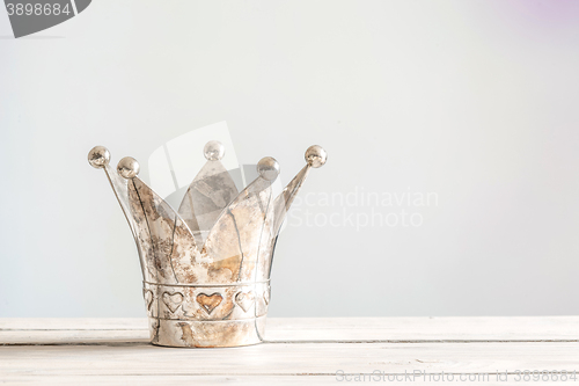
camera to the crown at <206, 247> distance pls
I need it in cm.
Approx. 46.0 cm
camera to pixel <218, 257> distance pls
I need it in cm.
Approx. 46.1 cm
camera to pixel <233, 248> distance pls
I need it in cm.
Approx. 46.2 cm
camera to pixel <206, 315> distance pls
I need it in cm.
Approx. 46.0 cm
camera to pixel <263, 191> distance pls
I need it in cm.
Approx. 46.5 cm
